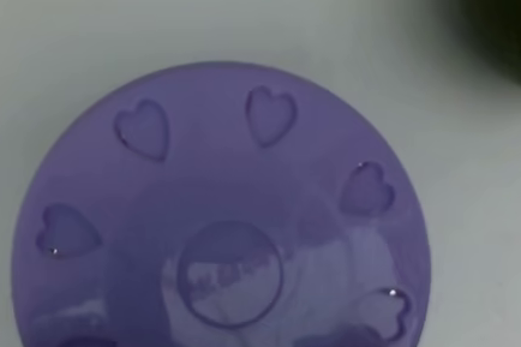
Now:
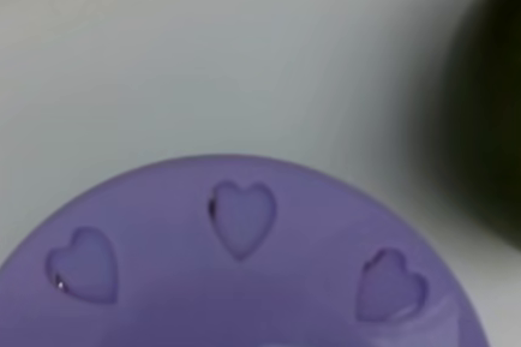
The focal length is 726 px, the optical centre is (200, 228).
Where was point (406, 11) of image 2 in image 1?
out of view
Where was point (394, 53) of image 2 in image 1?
out of view
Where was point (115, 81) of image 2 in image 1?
out of view
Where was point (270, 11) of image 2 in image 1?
out of view
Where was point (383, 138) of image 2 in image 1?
out of view
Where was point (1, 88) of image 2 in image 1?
out of view
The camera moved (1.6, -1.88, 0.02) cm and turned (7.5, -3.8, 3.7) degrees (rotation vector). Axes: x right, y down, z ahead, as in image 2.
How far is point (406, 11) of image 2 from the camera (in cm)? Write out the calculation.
Same point in image 1: out of view, so can't triangulate
Estimated depth ≈ 19.2 cm
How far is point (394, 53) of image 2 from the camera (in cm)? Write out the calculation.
Same point in image 1: out of view, so can't triangulate
Estimated depth ≈ 19.0 cm
